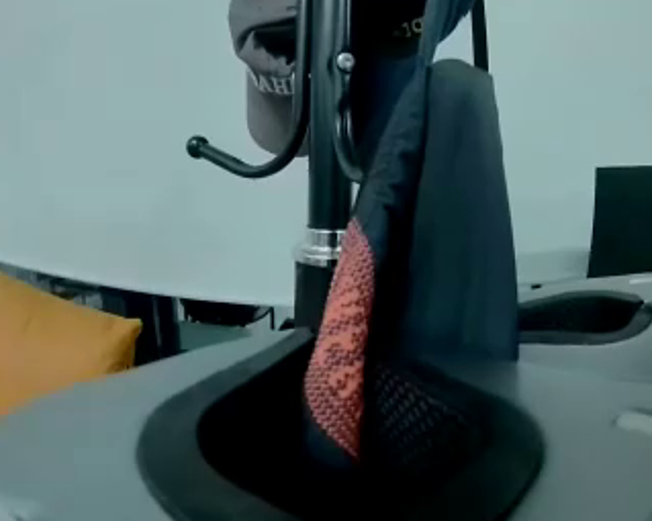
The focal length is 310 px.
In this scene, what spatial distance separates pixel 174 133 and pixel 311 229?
0.502 meters

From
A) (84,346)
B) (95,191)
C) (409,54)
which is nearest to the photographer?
(409,54)

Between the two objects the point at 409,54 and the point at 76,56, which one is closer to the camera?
the point at 409,54

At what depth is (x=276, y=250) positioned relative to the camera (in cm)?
61.1

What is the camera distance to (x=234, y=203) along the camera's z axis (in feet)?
1.925

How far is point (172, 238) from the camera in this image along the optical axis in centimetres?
61.0

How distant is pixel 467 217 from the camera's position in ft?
0.296

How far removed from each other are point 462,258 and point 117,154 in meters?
0.715

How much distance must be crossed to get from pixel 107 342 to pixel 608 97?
44.32 inches

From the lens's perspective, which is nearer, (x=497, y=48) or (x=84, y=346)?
(x=84, y=346)

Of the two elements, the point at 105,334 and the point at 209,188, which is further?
the point at 209,188

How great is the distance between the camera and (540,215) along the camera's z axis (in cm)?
58.2

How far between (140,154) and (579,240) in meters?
0.991

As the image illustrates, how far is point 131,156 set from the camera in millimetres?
565

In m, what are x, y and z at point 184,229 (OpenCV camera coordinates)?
(-0.289, -0.054, 0.605)

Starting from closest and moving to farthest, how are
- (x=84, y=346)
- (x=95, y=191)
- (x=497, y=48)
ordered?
1. (x=84, y=346)
2. (x=497, y=48)
3. (x=95, y=191)

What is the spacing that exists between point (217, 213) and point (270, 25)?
440 mm

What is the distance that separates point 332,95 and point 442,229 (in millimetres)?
128

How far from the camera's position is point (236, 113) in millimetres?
536

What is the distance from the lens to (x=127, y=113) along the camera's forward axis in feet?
1.771

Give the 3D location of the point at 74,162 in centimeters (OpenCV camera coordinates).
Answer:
(-58.1, -19.2, 57.3)

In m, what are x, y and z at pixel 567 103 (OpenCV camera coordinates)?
(0.540, -0.318, 0.510)

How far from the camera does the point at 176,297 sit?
64.7 cm
